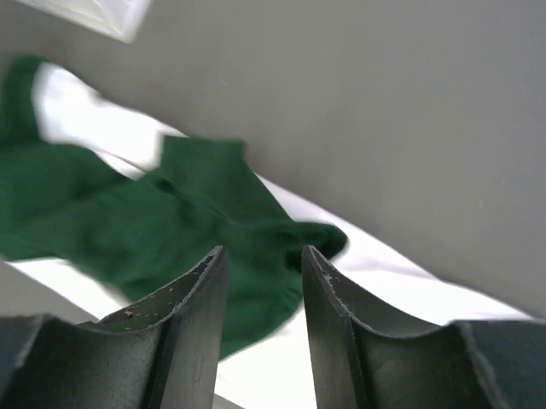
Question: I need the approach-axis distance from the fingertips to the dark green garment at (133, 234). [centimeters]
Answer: 5.4 cm

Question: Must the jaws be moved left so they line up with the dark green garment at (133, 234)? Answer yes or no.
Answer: Yes

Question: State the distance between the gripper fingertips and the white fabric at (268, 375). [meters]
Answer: 0.156 m

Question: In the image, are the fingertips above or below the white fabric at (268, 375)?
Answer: Above

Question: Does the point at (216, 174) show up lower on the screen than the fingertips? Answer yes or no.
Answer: No

